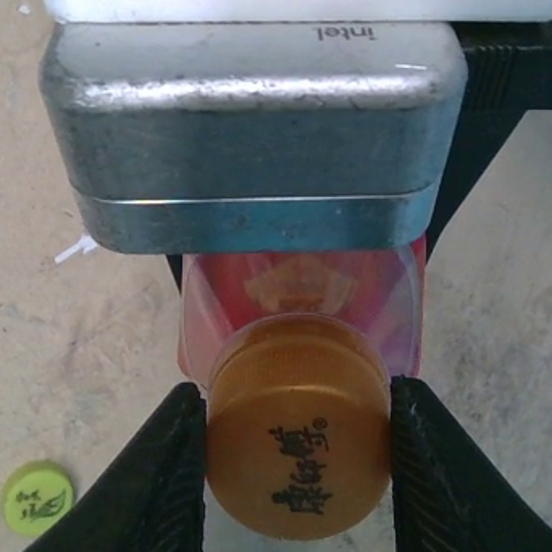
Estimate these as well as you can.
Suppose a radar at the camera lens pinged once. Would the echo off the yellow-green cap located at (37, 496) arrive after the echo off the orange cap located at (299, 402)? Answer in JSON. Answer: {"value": "yes"}
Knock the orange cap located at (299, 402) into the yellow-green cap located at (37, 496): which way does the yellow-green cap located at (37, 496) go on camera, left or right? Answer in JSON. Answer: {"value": "left"}
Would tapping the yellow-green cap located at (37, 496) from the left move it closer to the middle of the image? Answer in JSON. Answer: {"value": "yes"}
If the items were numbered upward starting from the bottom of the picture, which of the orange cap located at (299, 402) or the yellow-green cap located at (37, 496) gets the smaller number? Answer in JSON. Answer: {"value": "the yellow-green cap"}
